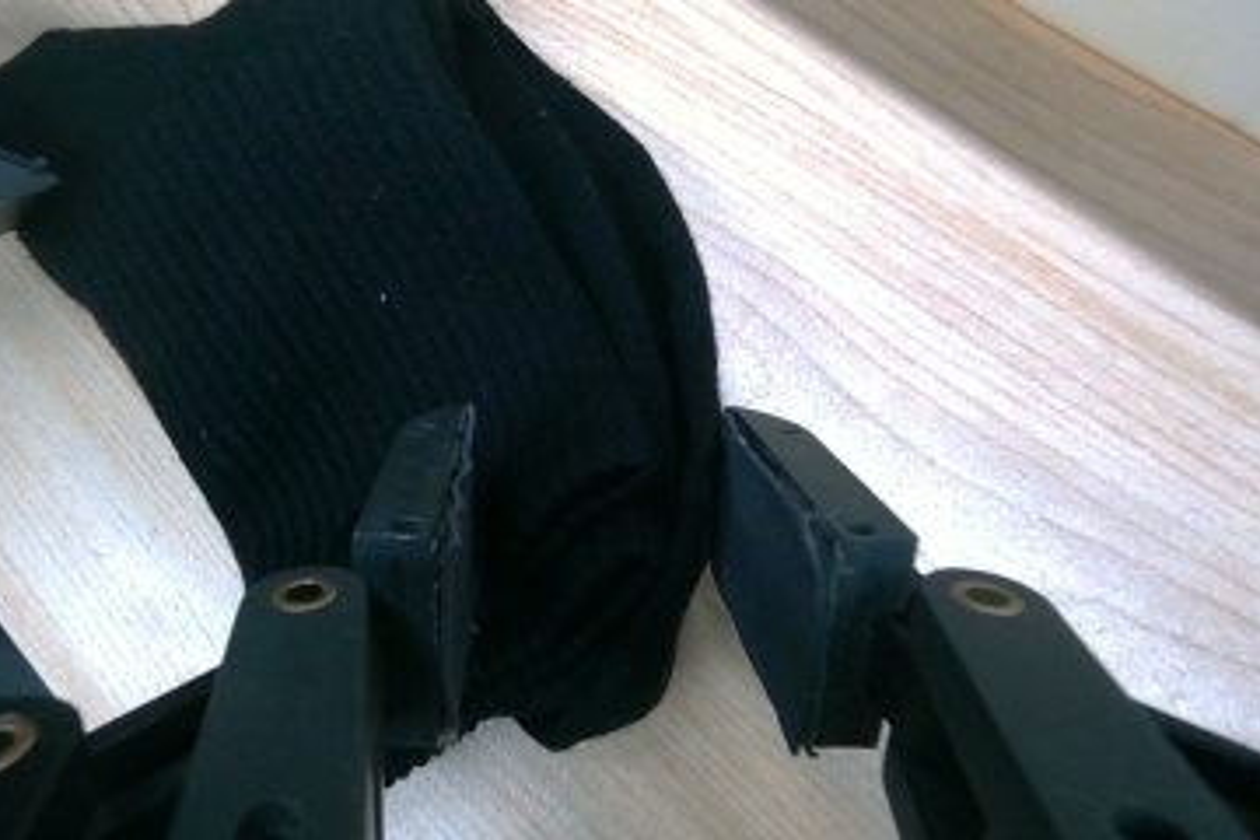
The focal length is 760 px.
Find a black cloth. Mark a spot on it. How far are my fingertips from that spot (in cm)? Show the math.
Where the fingertips would meet: at (591, 463), depth ~ 11.2 cm
Black cloth: at (358, 232), depth ~ 11.3 cm
Forward = object depth - fingertip depth = 11.3 - 11.2 = 0.1 cm
Right of the fingertips ~ -3.4 cm
Down from the fingertips ~ -3.4 cm
Distance = sqrt(forward**2 + right**2 + down**2) = sqrt(0.1**2 + (-3.4)**2 + (-3.4)**2) = 4.8 cm
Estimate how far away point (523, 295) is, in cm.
10.9
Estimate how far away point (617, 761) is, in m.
0.124
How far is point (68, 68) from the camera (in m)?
0.127
